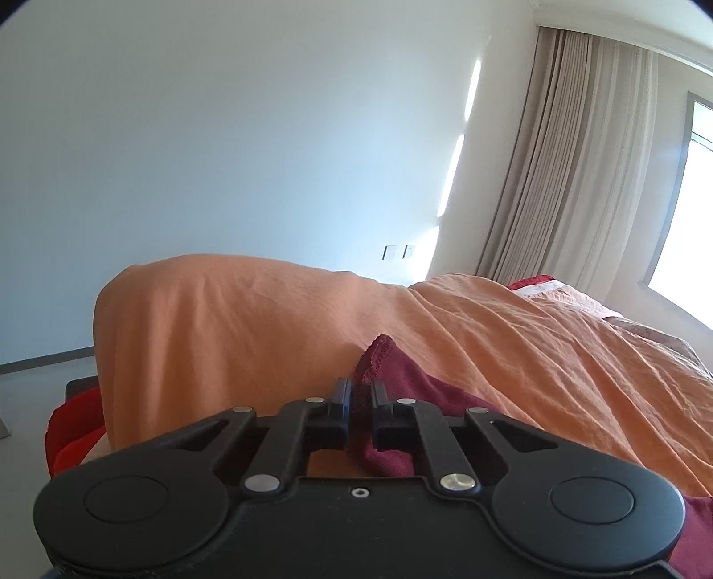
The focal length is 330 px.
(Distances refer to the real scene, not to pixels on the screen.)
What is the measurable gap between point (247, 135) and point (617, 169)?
95.91 inches

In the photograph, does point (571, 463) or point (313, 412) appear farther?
point (313, 412)

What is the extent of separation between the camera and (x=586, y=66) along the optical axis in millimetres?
1654

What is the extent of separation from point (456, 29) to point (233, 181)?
60.26 inches

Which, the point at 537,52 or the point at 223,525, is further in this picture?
the point at 537,52

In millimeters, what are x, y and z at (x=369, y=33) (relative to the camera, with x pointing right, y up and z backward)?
(36, 1225, -1112)

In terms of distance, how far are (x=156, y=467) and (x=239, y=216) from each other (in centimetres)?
132.7

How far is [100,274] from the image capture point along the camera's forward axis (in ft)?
3.11

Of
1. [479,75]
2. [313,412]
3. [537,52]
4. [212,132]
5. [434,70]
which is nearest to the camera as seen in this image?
[313,412]

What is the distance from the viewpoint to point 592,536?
37 millimetres

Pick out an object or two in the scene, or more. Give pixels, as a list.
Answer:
- orange bedsheet (512, 339)

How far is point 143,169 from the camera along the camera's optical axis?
2.925 feet

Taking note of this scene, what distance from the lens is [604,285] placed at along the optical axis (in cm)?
202.6

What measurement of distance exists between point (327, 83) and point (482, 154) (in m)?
1.37

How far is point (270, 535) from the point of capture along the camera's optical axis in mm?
46

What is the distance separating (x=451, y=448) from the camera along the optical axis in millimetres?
75

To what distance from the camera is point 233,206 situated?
1.20 metres

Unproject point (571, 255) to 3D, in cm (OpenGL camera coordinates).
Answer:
(162.7, 40.7, -219.8)
